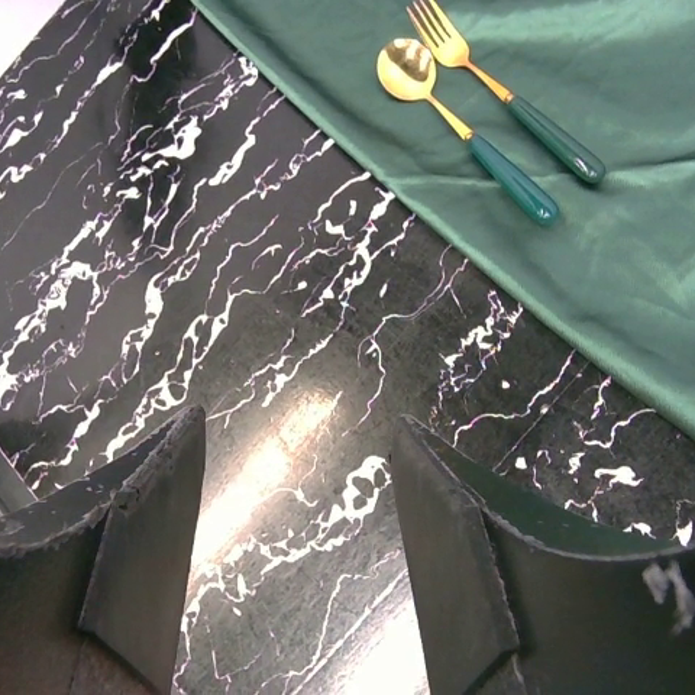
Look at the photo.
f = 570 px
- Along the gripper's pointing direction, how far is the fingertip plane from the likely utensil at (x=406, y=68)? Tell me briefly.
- 34.8 centimeters from the fingertips.
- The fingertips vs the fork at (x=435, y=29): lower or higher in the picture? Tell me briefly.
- The fingertips are lower in the picture.
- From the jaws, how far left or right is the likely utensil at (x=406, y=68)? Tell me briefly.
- 8.3 centimeters right.
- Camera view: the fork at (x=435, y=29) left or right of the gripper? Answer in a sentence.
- For the fork at (x=435, y=29), it's right.
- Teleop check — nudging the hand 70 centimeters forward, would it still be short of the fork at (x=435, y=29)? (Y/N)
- N.
